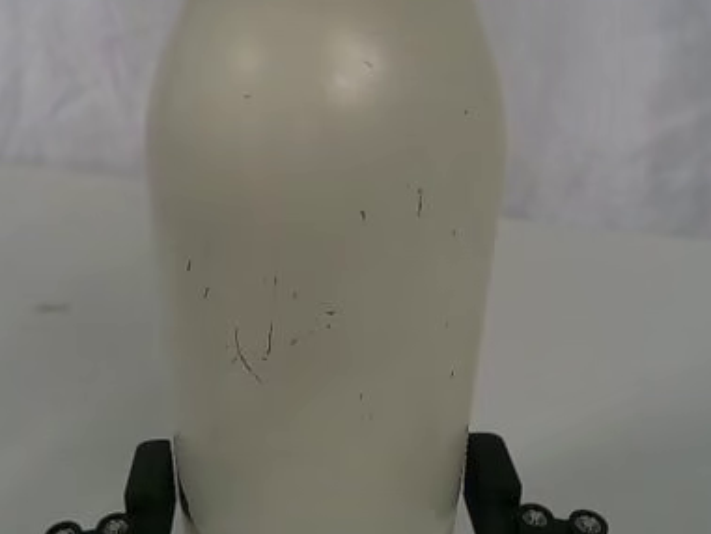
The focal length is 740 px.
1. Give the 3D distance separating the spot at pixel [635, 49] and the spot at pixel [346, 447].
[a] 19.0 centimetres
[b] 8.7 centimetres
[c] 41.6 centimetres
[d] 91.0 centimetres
[c]
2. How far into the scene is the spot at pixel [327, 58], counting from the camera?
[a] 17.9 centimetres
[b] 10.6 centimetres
[b]
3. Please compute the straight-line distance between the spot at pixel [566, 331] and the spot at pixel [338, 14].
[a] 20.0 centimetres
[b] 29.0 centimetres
[b]
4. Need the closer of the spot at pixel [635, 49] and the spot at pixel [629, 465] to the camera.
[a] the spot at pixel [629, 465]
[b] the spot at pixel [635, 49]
[a]
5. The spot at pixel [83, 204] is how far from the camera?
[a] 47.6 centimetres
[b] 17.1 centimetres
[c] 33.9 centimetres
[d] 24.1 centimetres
[a]
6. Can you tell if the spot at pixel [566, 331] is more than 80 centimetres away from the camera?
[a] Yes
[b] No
[b]
